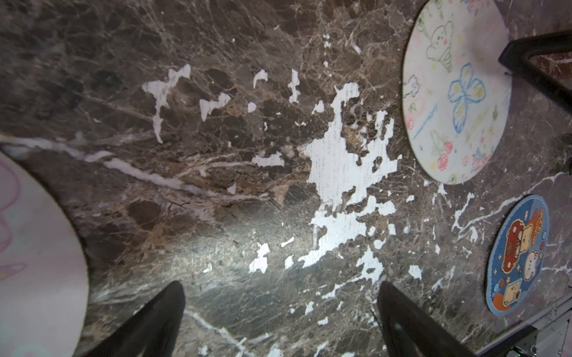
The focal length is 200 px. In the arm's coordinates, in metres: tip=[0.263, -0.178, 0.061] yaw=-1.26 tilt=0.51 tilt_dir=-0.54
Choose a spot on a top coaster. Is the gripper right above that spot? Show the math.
Top coaster: at (457, 86)
Where the gripper would land: (251, 243)
Error right in the image ≈ 0.212 m
Error up in the image ≈ 0.120 m
Image right, in the arm's axes = (cos(yaw), sin(yaw)) = (cos(-1.26), sin(-1.26)) = (0.306, -0.952)
Image up, in the arm's axes = (-sin(yaw), cos(yaw)) = (0.952, 0.306)
Move = error right × image right + error up × image up = 0.212 × (0.306, -0.952) + 0.120 × (0.952, 0.306) = (0.179, -0.165) m
Target = tip + move = (0.263, -0.178) + (0.179, -0.165) = (0.442, -0.343) m
Length of the move = √(0.179² + (-0.165)²) = 0.243 m
Lined up (within 0.02 m)? 0.243 ≥ 0.02, so no
